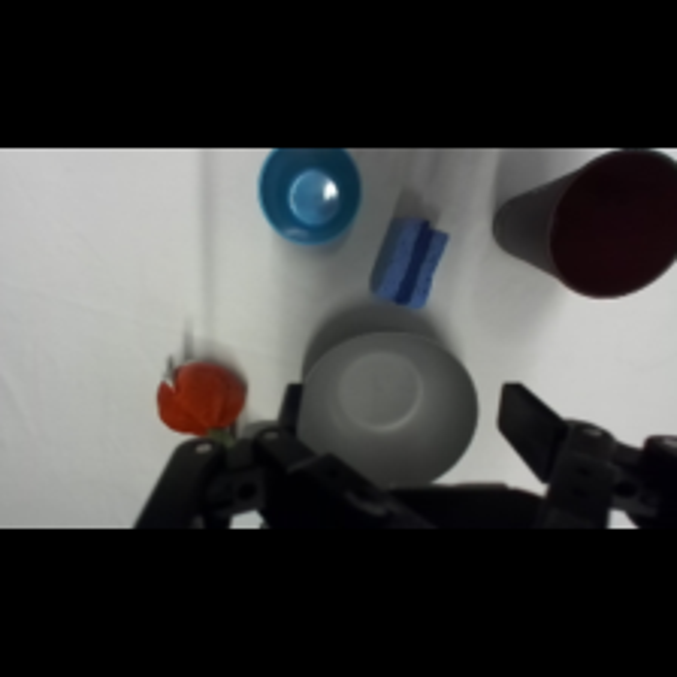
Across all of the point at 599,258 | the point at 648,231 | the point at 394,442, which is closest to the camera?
the point at 648,231

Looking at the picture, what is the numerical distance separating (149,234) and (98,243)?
0.181 feet

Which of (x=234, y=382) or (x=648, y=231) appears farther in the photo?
(x=234, y=382)

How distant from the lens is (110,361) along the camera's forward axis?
411 mm

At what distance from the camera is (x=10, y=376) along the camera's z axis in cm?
41.7

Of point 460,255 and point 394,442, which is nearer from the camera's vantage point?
point 460,255

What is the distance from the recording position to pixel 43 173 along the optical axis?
1.164ft

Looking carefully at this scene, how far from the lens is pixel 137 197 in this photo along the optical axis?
36.0cm

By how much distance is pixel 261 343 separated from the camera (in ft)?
1.318

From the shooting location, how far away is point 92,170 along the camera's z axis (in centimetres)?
35.3

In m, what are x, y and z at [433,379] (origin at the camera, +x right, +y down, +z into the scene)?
(0.101, 0.039, 0.393)

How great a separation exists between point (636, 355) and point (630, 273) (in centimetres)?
19.8

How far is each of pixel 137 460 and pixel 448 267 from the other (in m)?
0.429

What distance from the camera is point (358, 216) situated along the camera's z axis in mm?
362

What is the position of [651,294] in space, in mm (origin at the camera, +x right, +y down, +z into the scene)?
(326, -51, 383)

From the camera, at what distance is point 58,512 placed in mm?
472

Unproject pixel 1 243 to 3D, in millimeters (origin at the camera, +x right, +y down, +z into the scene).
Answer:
(-347, -103, 375)

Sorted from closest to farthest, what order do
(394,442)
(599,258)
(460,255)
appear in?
(599,258), (460,255), (394,442)

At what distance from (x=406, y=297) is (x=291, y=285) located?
124mm

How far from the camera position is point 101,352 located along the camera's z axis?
1.337ft

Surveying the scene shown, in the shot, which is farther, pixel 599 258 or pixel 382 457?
pixel 382 457

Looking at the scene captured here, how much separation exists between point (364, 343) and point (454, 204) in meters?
0.163

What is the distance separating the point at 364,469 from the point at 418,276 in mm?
217
